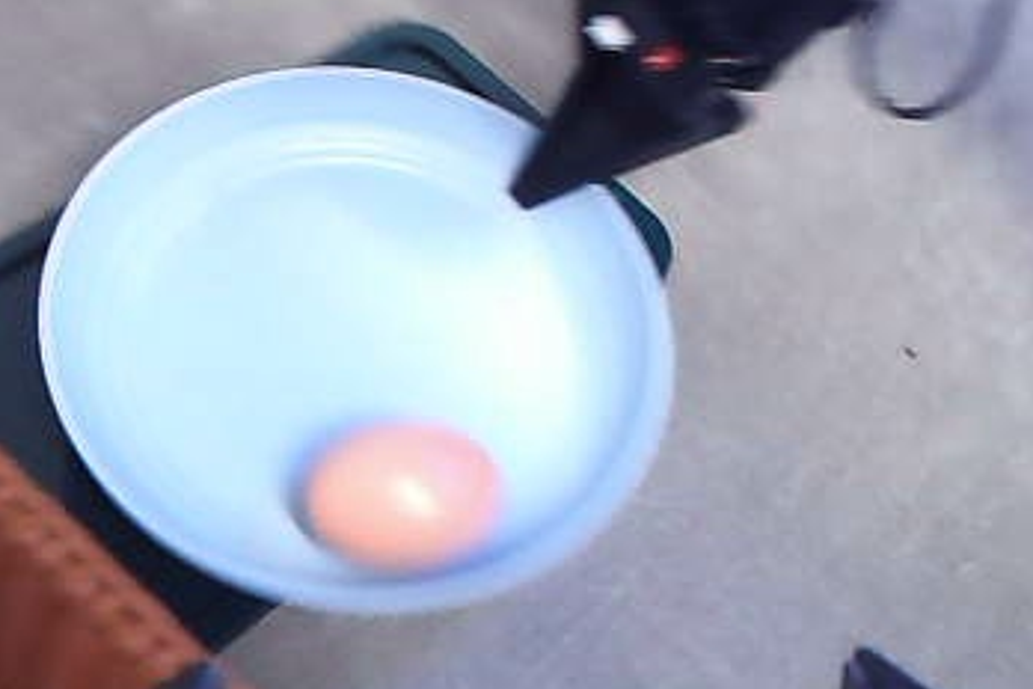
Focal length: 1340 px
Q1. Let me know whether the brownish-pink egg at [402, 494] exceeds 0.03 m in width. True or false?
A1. true

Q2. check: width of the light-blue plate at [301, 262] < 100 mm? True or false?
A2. false

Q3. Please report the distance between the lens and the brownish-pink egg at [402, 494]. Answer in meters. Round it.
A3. 0.42 m

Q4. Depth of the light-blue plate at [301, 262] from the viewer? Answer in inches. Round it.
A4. 20 in

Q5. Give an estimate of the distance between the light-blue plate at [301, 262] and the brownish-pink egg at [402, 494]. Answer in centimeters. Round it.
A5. 12 cm

